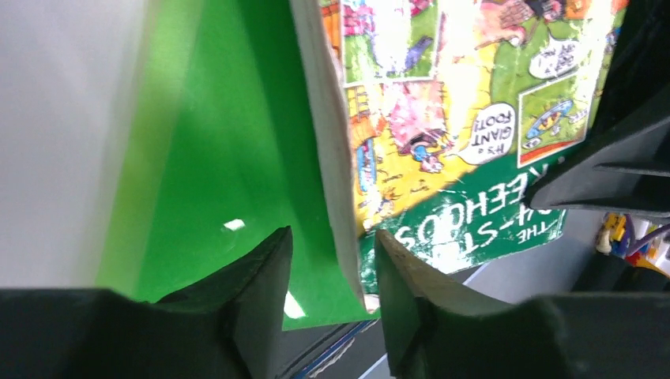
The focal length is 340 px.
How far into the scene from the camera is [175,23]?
13.5 centimetres

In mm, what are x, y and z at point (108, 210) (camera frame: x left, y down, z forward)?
(98, 7, 145)

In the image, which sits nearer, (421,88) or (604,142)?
(421,88)

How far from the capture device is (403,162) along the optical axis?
141 millimetres

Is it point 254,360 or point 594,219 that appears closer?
point 254,360

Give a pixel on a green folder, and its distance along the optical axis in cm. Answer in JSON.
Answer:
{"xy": [225, 142], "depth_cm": 15.3}

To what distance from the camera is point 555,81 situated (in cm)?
14.3

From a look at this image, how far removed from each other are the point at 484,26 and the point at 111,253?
179mm

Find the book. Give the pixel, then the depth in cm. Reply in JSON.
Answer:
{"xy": [450, 110], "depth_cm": 13.7}

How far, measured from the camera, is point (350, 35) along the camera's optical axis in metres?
0.11

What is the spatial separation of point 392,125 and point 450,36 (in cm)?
3.7

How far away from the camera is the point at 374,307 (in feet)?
0.57

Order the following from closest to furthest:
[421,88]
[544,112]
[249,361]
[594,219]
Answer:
[249,361]
[421,88]
[544,112]
[594,219]

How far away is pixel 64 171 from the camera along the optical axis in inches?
5.17

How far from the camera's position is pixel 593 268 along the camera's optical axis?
26.47 inches

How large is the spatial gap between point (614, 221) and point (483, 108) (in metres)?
0.72

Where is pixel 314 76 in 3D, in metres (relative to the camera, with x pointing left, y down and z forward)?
(0.009, -0.044, 0.128)

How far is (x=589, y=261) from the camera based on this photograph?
0.69m

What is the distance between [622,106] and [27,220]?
280 mm
